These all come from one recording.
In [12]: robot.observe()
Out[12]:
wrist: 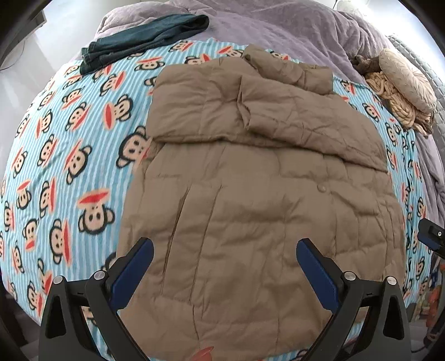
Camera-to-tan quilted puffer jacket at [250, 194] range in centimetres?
Roughly 20.8 cm from the viewpoint.
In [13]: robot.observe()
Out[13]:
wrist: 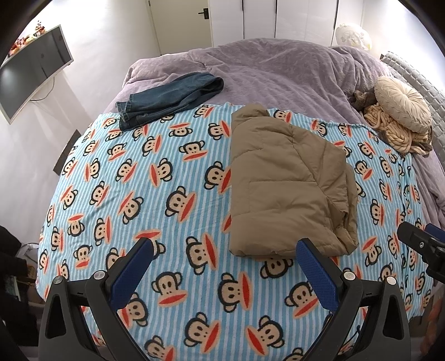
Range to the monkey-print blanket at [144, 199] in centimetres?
Its depth is about 39.8 cm.
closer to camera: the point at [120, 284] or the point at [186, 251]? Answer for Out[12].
The point at [120, 284] is the nearer one.
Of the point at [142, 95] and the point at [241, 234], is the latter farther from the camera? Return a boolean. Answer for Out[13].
false
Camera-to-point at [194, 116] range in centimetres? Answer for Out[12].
Looks like 22.9 cm.
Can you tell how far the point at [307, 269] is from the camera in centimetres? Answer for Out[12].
8.6 cm.
